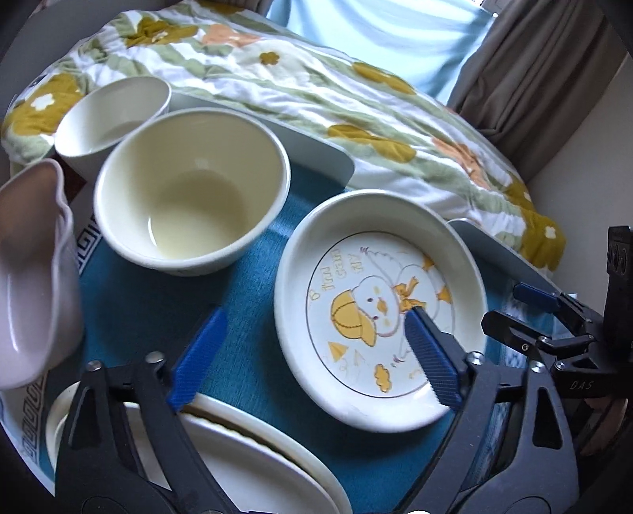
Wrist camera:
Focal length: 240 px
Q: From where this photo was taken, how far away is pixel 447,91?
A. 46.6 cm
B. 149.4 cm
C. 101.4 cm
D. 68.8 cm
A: C
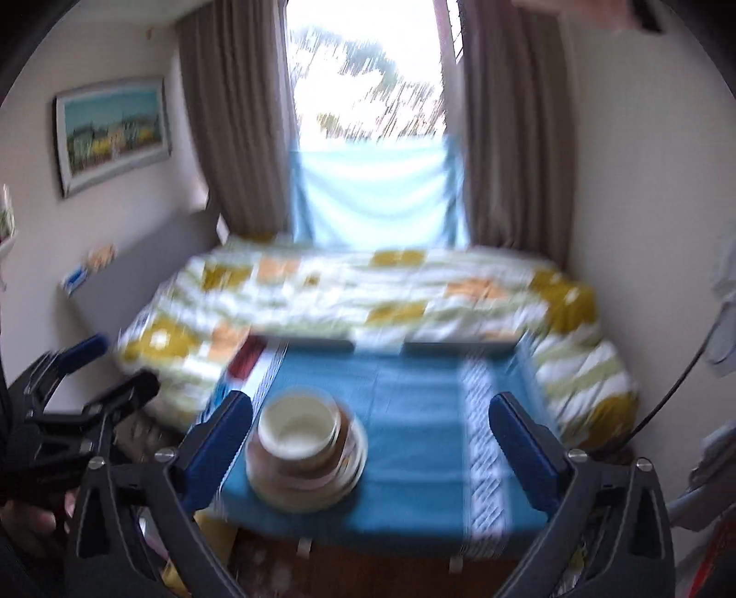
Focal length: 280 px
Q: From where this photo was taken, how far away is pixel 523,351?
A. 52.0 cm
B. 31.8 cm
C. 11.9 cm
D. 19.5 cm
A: A
